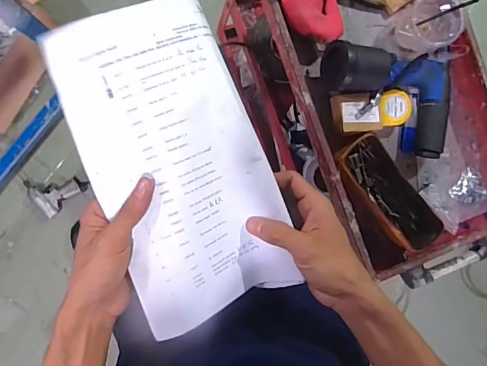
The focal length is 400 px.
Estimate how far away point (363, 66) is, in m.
0.681
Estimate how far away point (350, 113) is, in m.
0.720
